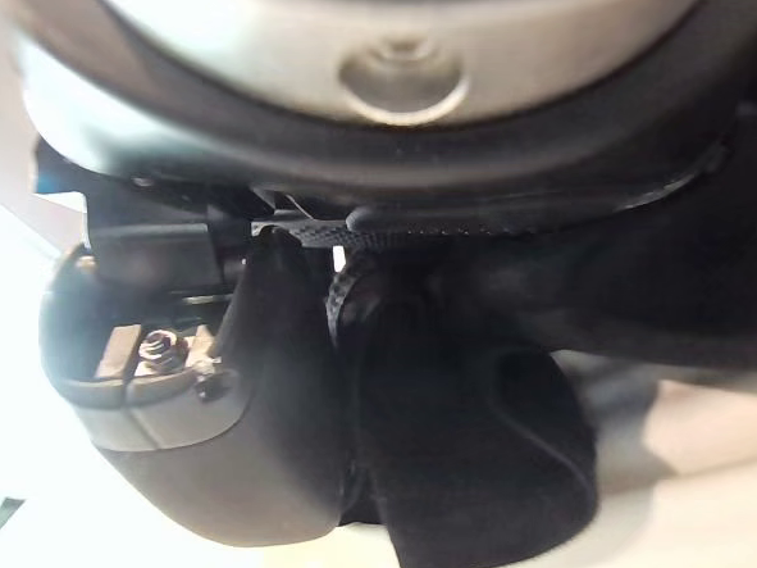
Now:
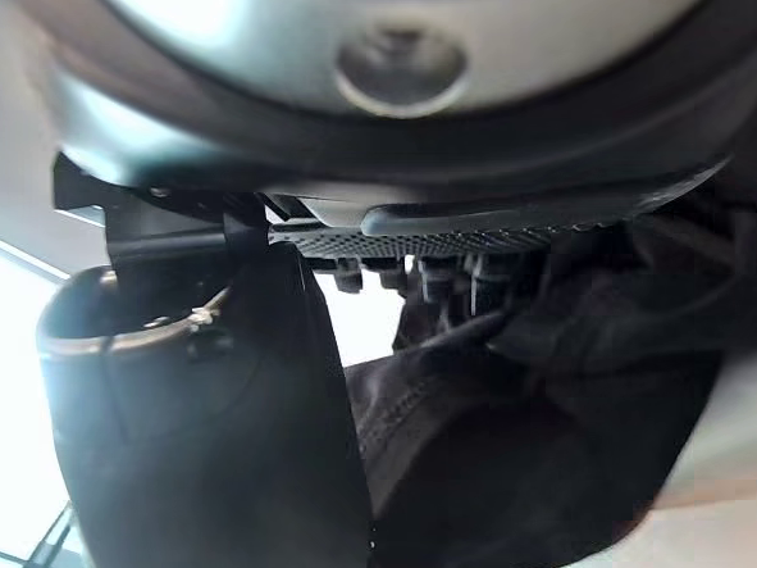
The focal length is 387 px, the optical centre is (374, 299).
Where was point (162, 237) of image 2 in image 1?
moved
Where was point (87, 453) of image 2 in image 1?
moved
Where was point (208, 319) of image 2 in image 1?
moved
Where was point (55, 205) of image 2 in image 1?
moved
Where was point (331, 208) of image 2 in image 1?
moved
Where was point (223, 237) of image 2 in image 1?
moved
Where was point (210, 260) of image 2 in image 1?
moved
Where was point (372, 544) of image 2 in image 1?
on the gripper
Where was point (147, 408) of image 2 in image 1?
moved
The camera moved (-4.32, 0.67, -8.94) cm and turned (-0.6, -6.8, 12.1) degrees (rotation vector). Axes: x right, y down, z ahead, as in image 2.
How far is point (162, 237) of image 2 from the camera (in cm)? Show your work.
Same point in image 1: it moved, so can't triangulate
Estimated depth ≈ 6.0 cm
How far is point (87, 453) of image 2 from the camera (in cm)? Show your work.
Same point in image 1: it moved, so can't triangulate
Estimated depth ≈ 5.8 cm
